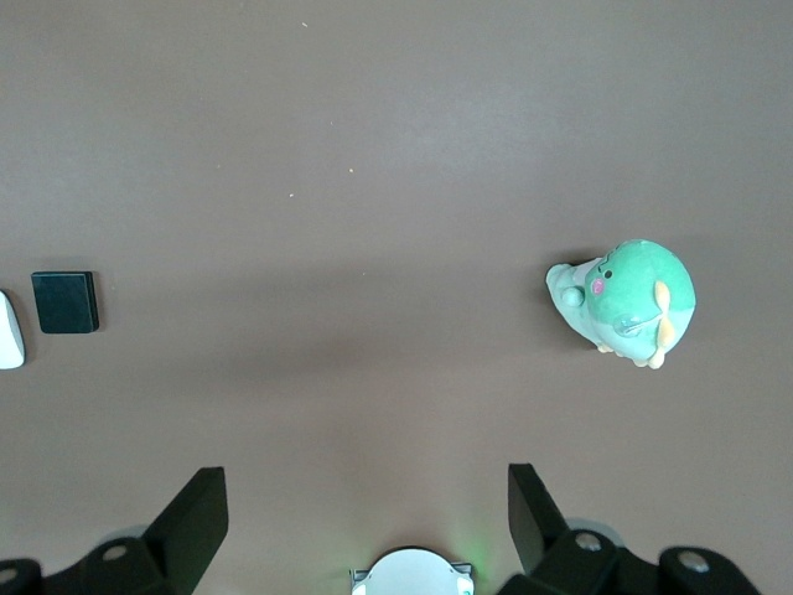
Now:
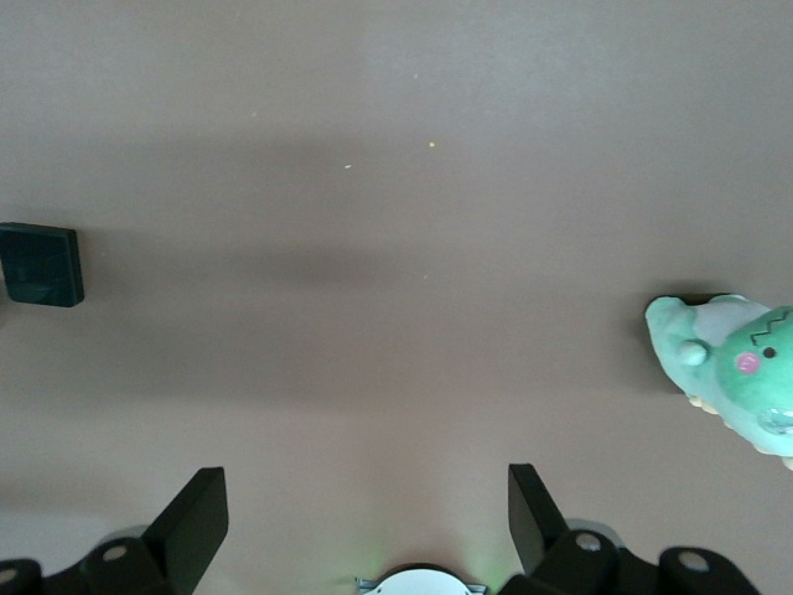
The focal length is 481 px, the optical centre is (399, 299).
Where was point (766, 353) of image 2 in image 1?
[606, 275]
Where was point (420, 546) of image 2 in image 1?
[402, 526]
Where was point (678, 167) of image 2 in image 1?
[540, 162]
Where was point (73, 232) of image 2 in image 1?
[90, 273]
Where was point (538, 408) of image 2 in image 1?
[477, 376]
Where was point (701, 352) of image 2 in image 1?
[575, 293]
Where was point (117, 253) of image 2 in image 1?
[123, 286]
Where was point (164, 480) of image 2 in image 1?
[170, 487]
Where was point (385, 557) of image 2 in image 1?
[375, 542]
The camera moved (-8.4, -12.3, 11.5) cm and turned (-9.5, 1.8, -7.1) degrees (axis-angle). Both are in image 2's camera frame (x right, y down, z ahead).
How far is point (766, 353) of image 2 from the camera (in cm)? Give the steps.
Match in image 1: (606, 275)
Lens distortion: small
With the camera's turn undone = (606, 275) rotated by (9.5, -1.8, 7.1) degrees = (598, 220)
Parallax in x = 598 - 766 = -168 px
Pixels from centre = 598 - 399 = 199 px
Depth = (focal length * move right - pixels from centre * move ahead) / parallax = (481 * (-8.4) - 199 * 11.5) / (-168) = (-4040.4 - 2288.5) / (-168) = -6328.9 / (-168) = 37.7 cm
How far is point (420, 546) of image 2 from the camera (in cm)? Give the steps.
Match in image 1: (402, 526)
Lens distortion: small
With the camera's turn undone = (402, 526) rotated by (9.5, -1.8, 7.1) degrees = (365, 433)
Parallax in y = 433 - 546 = -113 px
Pixels from centre = 433 - 299 = 134 px
Depth = (focal length * move down - pixels from centre * move ahead) / parallax = (481 * (-12.3) - 134 * 11.5) / (-113) = (-5916.3 - 1541) / (-113) = -7457.3 / (-113) = 66.0 cm
